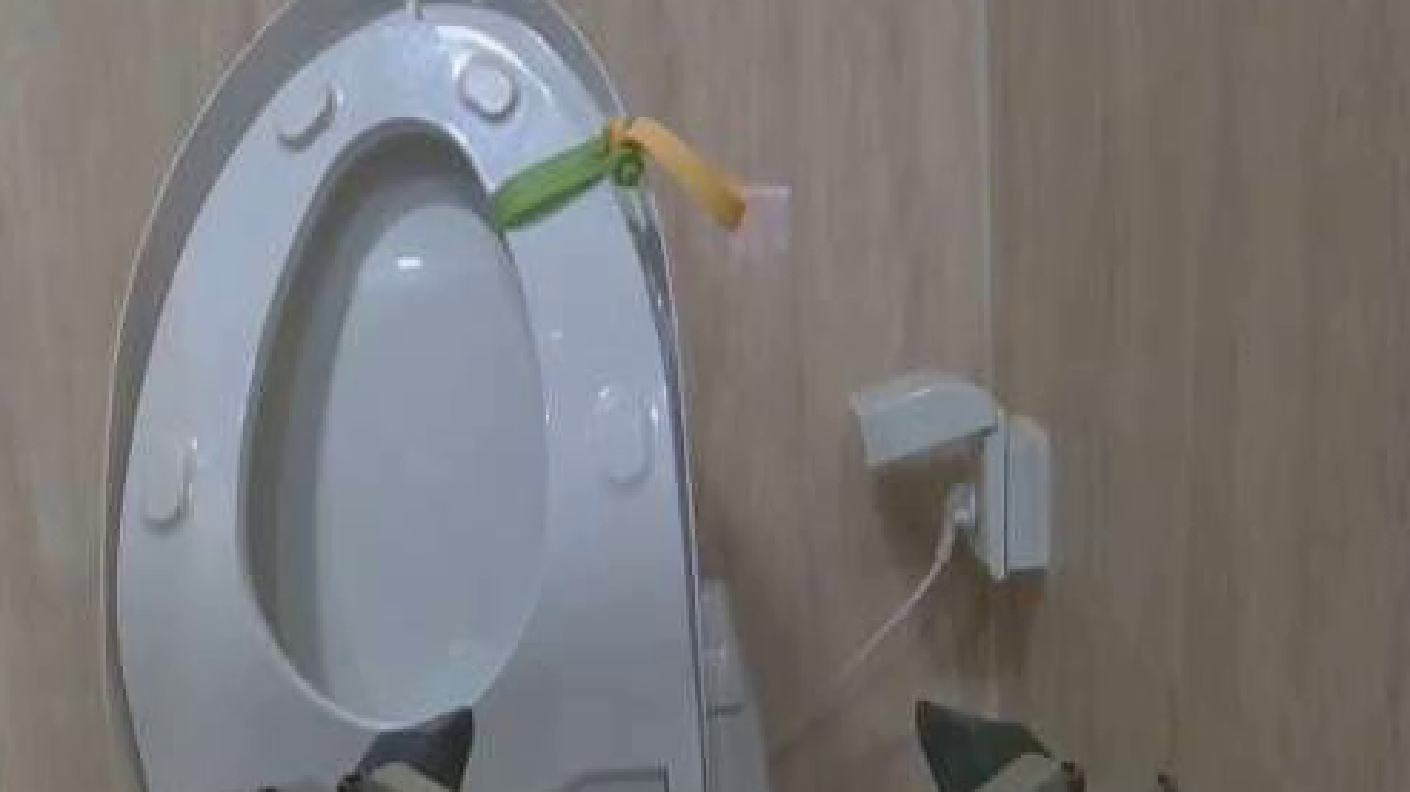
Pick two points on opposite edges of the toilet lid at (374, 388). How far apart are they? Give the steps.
True size ≈ 37.1 cm
Edges: (112, 393), (675, 384)
Apparent size = √((675 − 112)² + (393 − 384)²) = 563 px
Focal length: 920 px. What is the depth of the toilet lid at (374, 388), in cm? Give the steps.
Distance = focal length × true size ÷ apparent size = 920 × 37.1 ÷ 563 = 60.6 cm
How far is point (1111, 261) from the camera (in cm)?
64.8
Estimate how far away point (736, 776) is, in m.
0.722
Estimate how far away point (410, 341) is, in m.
0.651
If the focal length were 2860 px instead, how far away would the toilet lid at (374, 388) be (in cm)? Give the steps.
Distance = focal length × true size ÷ apparent size = 2860 × 37.1 ÷ 563 = 188.5 cm
